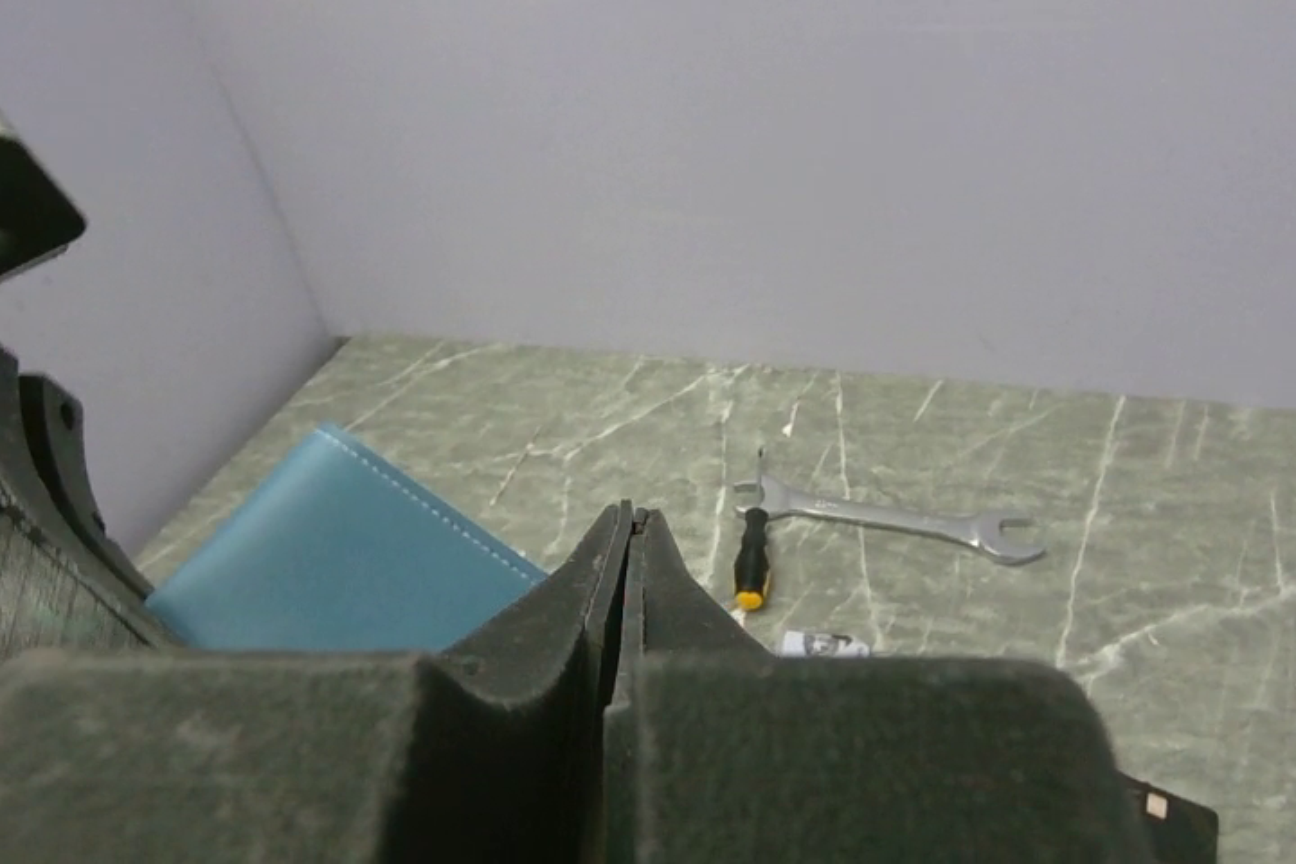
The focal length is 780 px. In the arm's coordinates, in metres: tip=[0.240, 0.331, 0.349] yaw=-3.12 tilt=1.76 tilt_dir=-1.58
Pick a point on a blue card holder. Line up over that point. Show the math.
Blue card holder: at (342, 566)
Where the gripper would land: below the picture
Error right in the picture ≈ -0.074 m
Error up in the picture ≈ 0.019 m
Picture right, in the arm's axes = (cos(yaw), sin(yaw)) = (cos(-3.12), sin(-3.12)) = (-1.000, -0.022)
Picture up, in the arm's axes = (-sin(yaw), cos(yaw)) = (0.022, -1.000)
Move = error right × picture right + error up × picture up = -0.074 × (-1.000, -0.022) + 0.019 × (0.022, -1.000) = (0.074, -0.017) m
Goal = tip + move = (0.240, 0.331) + (0.074, -0.017) = (0.314, 0.314) m
Length of the move = √(0.074² + (-0.017)²) = 0.076 m
Lined up already (within 0.02 m)? 0.076 ≥ 0.02, so no
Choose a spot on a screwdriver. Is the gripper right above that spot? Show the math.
Screwdriver: at (751, 566)
Where the gripper would land: below the picture
Error right in the picture ≈ 0.026 m
Error up in the picture ≈ 0.258 m
Picture right, in the arm's axes = (cos(yaw), sin(yaw)) = (cos(-3.12), sin(-3.12)) = (-1.000, -0.022)
Picture up, in the arm's axes = (-sin(yaw), cos(yaw)) = (0.022, -1.000)
Move = error right × picture right + error up × picture up = 0.026 × (-1.000, -0.022) + 0.258 × (0.022, -1.000) = (-0.020, -0.259) m
Goal = tip + move = (0.240, 0.331) + (-0.020, -0.259) = (0.220, 0.072) m
Length of the move = √((-0.020)² + (-0.259)²) = 0.260 m
Lined up (within 0.02 m)? 0.260 ≥ 0.02, so no
